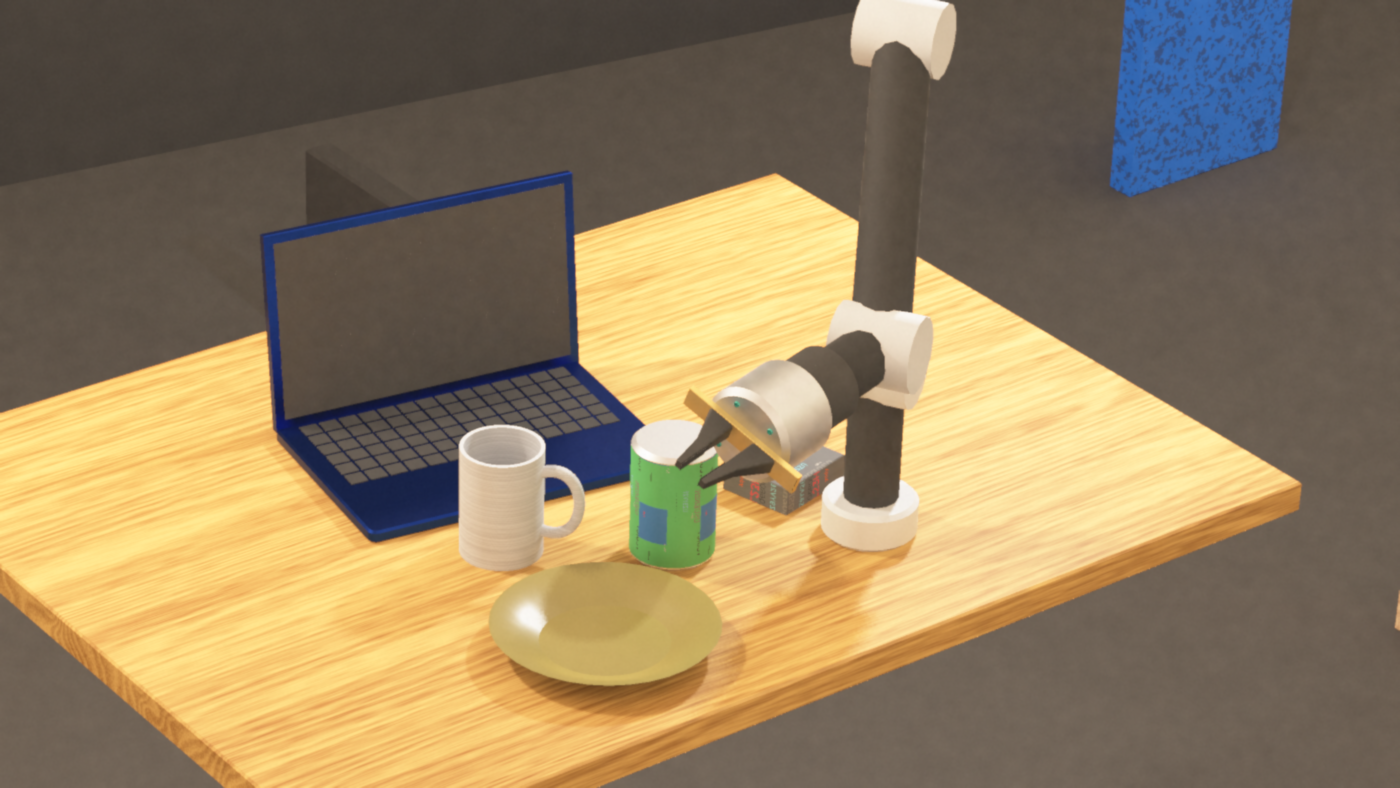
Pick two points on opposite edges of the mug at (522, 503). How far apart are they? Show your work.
True size ≈ 11.8 cm
Endpoints: (522, 428), (522, 567)
Size in pixels = 567 − 428 = 139 px
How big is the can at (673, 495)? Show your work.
True size ≈ 12.7 cm
Endpoints: (671, 570), (676, 420)
Size in pixels = √((676 − 671)² + (570 − 420)²) = 150 px
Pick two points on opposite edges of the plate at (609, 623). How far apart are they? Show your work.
True size ≈ 19.1 cm
Endpoints: (488, 623), (721, 623)
Size in pixels = 721 − 488 = 233 px
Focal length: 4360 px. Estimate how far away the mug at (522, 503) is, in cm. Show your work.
Depth = focal length × true size / size in pixels = 4360 × 11.8 / 139 = 370.1 cm
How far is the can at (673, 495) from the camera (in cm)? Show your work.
Depth = focal length × true size / size in pixels = 4360 × 12.7 / 150 = 369.1 cm
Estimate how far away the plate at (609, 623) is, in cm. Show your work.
Depth = focal length × true size / size in pixels = 4360 × 19.1 / 233 = 357.4 cm
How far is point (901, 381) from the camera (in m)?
3.418
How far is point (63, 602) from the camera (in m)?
3.624
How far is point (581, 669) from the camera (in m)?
3.551
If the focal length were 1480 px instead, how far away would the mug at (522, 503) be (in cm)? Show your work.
Depth = focal length × true size / size in pixels = 1480 × 11.8 / 139 = 125.6 cm
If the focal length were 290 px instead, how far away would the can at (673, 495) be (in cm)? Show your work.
Depth = focal length × true size / size in pixels = 290 × 12.7 / 150 = 24.6 cm
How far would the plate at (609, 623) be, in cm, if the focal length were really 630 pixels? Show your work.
Depth = focal length × true size / size in pixels = 630 × 19.1 / 233 = 51.6 cm
